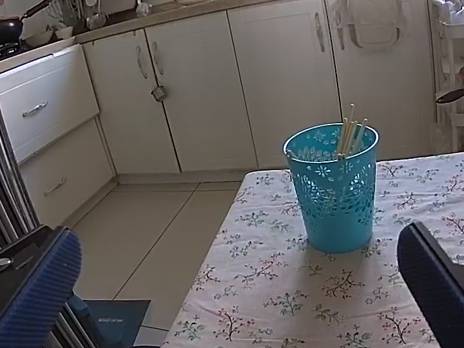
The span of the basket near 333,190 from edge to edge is 11.0 cm.
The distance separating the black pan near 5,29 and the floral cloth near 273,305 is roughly 163.0 cm.
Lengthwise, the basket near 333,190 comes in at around 19.2 cm.
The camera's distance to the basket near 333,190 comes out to 48.6 cm.
